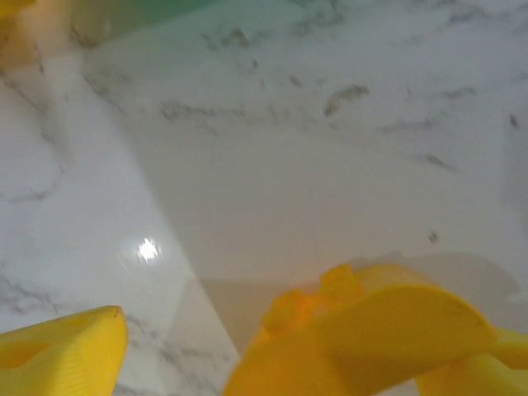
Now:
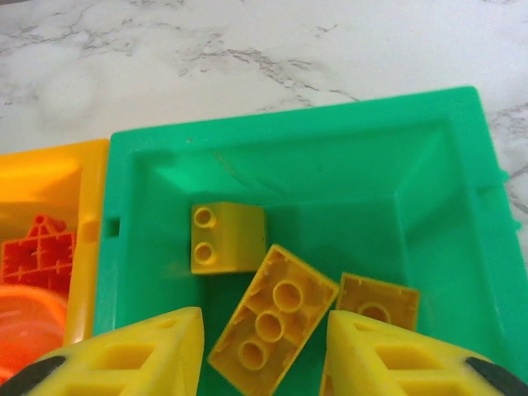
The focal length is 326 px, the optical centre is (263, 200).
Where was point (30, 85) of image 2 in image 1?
out of view
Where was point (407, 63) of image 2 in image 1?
out of view
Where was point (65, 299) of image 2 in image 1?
out of view
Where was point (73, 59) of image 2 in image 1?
out of view
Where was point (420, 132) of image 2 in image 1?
out of view
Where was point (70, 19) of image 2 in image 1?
out of view
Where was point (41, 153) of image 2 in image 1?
out of view
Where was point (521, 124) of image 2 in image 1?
out of view
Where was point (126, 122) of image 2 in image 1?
out of view
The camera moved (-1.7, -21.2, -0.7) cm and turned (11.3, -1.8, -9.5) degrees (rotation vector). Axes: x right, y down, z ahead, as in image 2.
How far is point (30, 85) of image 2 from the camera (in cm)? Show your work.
Match in image 1: out of view, so can't triangulate
Depth by eye: about 24.2 cm
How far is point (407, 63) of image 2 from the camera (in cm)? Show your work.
Match in image 1: out of view, so can't triangulate
Depth by eye: about 18.7 cm
